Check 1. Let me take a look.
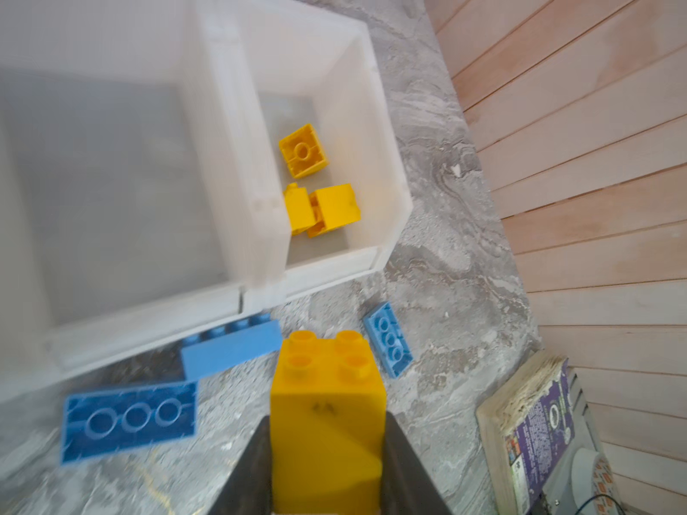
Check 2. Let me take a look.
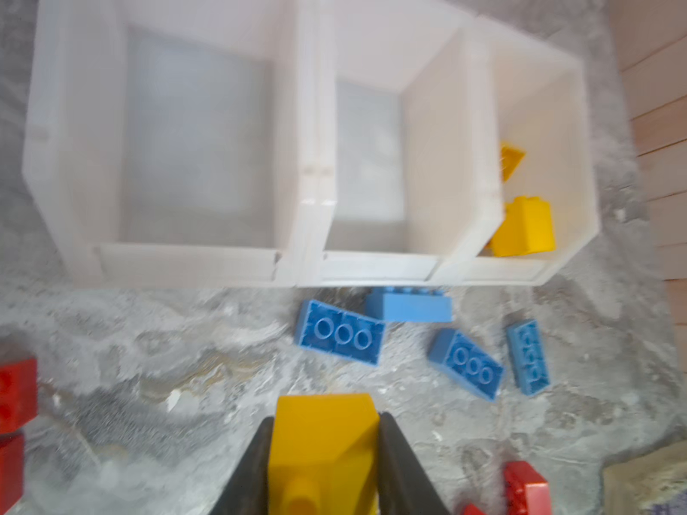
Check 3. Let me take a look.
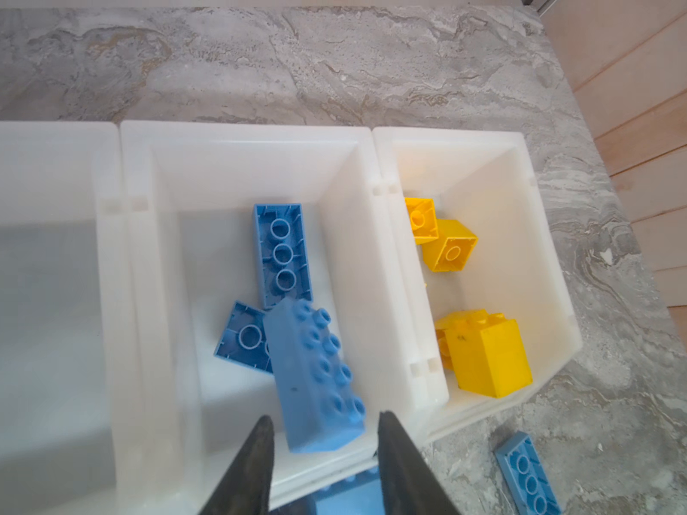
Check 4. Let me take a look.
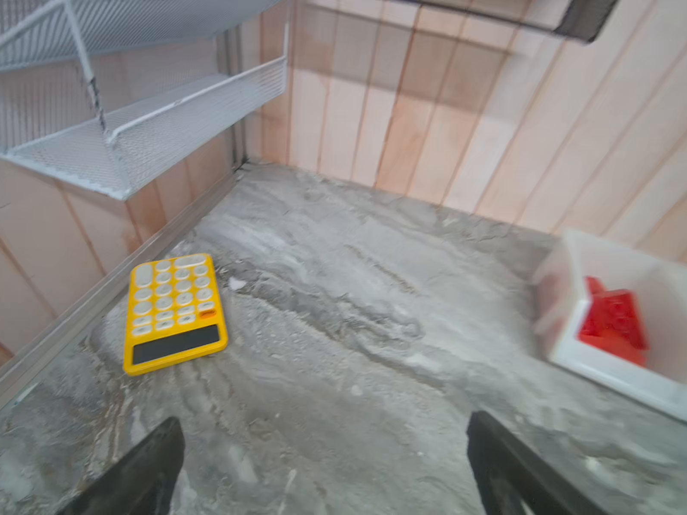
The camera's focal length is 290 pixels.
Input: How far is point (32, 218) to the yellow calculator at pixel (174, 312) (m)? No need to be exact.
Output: 0.16
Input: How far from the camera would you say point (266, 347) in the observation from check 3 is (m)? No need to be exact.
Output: 0.17
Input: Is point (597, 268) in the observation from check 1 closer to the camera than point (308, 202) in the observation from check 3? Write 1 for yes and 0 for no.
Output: 0
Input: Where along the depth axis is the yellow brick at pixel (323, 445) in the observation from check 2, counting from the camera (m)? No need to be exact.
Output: 0.08
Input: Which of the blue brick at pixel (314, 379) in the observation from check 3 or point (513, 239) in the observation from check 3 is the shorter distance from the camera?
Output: blue brick at pixel (314, 379) in the observation from check 3
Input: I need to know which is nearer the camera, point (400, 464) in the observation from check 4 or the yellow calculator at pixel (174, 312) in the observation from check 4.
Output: point (400, 464) in the observation from check 4
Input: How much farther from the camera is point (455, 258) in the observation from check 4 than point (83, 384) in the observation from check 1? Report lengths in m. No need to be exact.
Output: 0.29
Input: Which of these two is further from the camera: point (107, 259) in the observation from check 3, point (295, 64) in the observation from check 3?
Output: point (295, 64) in the observation from check 3
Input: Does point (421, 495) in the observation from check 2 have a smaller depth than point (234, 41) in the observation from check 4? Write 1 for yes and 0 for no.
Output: 1
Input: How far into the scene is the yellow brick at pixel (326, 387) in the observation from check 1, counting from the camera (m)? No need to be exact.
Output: 0.08
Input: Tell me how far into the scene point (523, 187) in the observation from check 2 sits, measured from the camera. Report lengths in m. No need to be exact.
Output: 0.30
